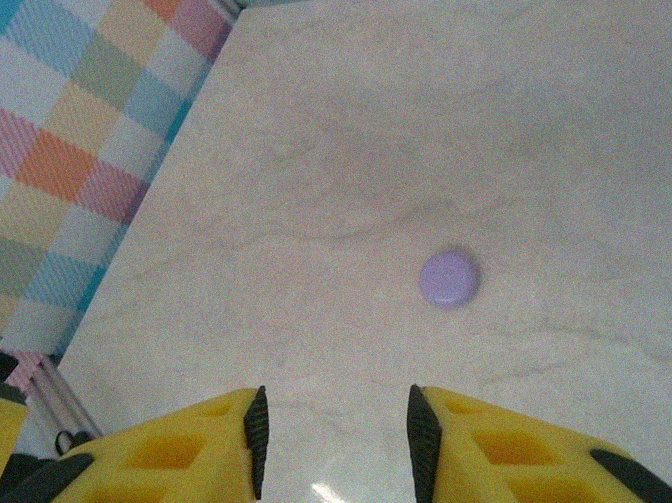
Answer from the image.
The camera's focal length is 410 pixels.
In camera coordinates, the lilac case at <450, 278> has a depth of 0.351 m.
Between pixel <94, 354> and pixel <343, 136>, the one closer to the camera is pixel <343, 136>.
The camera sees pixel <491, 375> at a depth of 0.325 m.
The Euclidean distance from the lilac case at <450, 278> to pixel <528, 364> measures 0.088 m.
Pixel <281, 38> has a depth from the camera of 0.640 m.
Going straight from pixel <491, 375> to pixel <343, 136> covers 0.314 m.
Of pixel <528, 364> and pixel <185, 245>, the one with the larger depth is pixel <185, 245>.
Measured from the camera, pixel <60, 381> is 0.648 m away.
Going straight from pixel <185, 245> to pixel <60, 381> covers 0.317 m.
